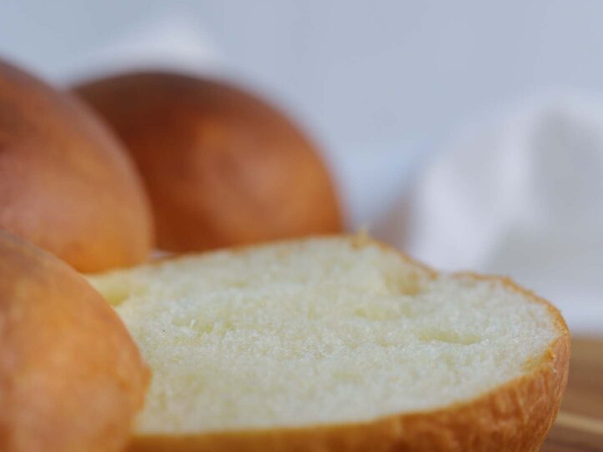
The photo places the sliced brioche bun half at (319, 399) at a depth of 10.2 in.
From where the picture was taken, point (493, 246) is about 19.2 in away.
The whole round bun at (216, 161) lies at roughly 17.7 in from the camera.
The camera depth at point (144, 42) is 23.6 in.
